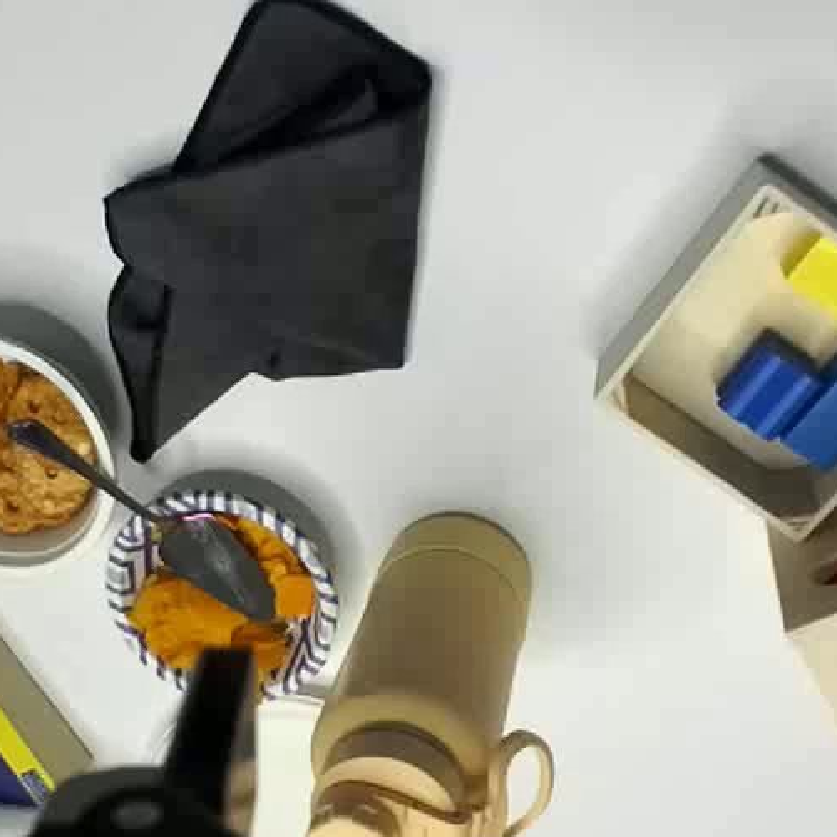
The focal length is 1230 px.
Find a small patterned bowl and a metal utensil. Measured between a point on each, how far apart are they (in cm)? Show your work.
Small patterned bowl: pixel (133, 553), depth ≈ 76.3 cm
Metal utensil: pixel (200, 549), depth ≈ 74.9 cm
Difference in the image plane ≈ 4.3 cm
Depth difference = 76.3 − 74.9 = 1.4 cm
Total distance = √(difference in the image plane² + depth difference²) = √(4.3² + 1.4²) = 4.5 cm
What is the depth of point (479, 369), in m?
0.697
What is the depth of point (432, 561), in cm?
68.6
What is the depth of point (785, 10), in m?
0.583
